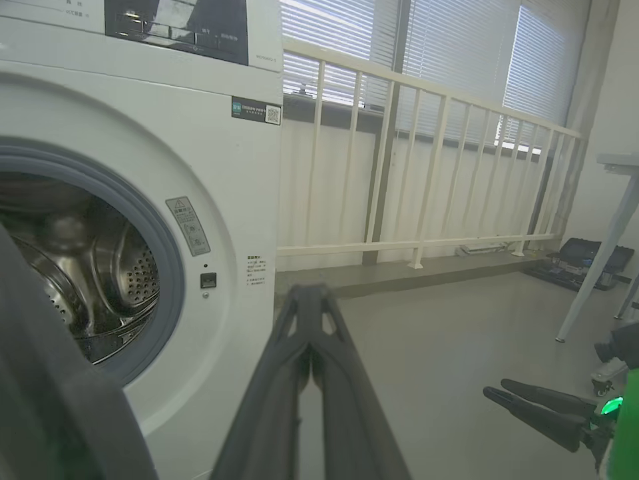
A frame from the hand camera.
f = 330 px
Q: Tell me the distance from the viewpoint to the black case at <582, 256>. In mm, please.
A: ~2068 mm
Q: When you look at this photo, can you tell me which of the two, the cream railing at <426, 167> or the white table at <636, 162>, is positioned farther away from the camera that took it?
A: The cream railing
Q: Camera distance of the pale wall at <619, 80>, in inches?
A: ~77.5 in
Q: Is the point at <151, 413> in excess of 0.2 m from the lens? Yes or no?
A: Yes
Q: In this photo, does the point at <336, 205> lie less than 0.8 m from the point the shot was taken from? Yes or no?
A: No
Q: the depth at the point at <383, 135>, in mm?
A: ~1456 mm
